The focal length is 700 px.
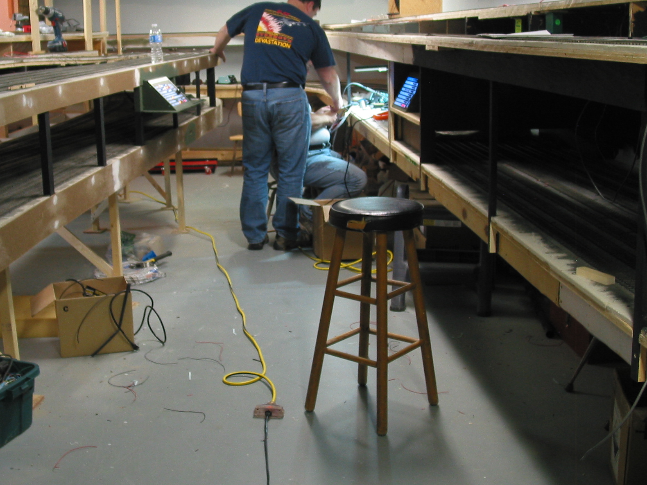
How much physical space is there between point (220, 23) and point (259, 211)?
186 inches

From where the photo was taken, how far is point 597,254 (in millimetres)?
2147

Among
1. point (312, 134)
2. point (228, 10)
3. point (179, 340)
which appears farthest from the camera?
point (228, 10)

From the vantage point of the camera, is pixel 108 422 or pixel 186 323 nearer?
pixel 108 422

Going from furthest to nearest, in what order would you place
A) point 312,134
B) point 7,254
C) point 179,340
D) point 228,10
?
1. point 228,10
2. point 312,134
3. point 179,340
4. point 7,254

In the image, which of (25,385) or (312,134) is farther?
(312,134)

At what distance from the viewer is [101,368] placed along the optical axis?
3110 millimetres

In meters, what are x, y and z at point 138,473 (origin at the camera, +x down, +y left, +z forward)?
(0.78, 0.62, 2.35)

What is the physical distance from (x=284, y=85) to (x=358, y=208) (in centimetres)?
224

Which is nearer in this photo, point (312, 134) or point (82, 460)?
point (82, 460)

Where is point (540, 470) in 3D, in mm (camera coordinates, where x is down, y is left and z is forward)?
(749, -712, 2405)

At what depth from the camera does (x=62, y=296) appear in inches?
134

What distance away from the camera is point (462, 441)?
8.48ft

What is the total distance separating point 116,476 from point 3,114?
4.09ft

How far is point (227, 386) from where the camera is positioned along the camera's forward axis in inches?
117

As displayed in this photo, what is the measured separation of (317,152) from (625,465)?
348cm

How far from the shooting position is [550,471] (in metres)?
2.40

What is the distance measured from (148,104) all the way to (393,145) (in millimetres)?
1459

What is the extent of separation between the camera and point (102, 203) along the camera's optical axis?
6.00 m

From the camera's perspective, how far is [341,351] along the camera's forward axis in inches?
112

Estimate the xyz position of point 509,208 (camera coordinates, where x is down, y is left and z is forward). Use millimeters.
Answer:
(-130, -697, 2678)

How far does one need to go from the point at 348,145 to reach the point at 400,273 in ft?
6.22

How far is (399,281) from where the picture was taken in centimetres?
307
